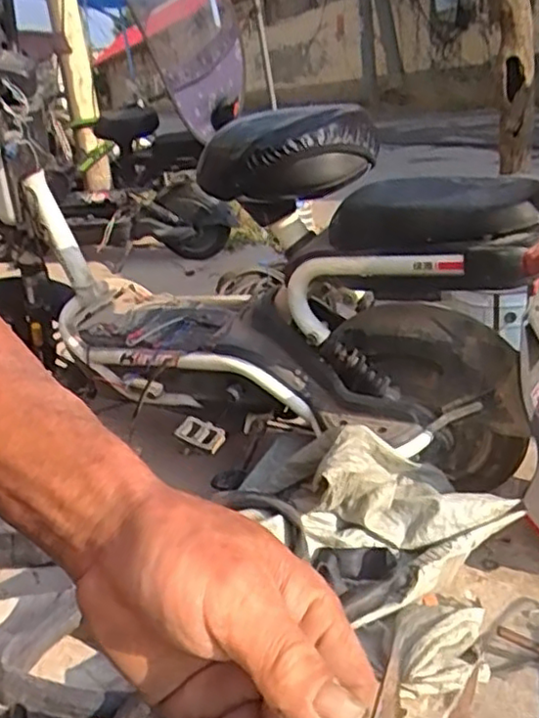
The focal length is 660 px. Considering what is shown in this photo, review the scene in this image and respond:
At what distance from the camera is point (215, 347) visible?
119.7 cm

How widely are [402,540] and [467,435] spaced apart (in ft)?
0.853

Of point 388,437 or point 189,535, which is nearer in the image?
point 189,535

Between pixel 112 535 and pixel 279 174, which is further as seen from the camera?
pixel 279 174

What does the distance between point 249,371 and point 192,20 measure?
5.908ft

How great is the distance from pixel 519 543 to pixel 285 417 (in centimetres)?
46.1

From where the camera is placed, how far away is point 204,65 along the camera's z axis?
243.5cm

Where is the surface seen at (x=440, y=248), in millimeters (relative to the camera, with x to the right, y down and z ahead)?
(237, -152, 918)

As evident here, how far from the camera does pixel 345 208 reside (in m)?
1.008

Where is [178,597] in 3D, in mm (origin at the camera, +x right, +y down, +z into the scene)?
(-31, 82, 227)

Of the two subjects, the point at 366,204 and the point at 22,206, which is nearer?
the point at 366,204

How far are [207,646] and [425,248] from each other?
78.3cm

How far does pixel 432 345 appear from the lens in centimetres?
104.9

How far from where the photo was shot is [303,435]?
4.029 feet

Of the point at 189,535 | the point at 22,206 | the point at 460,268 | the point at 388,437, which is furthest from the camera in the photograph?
the point at 22,206

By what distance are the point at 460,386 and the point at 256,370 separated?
340 millimetres

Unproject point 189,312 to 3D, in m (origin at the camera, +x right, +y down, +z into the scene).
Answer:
(-0.168, -0.097, 1.386)

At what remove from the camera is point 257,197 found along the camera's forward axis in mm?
966

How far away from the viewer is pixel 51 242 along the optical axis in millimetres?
1405

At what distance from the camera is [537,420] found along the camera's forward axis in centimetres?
100.5

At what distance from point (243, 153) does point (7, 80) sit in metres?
0.552

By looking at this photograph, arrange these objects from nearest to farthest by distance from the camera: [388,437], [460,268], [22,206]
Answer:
[460,268] < [388,437] < [22,206]

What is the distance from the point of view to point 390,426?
3.443 feet
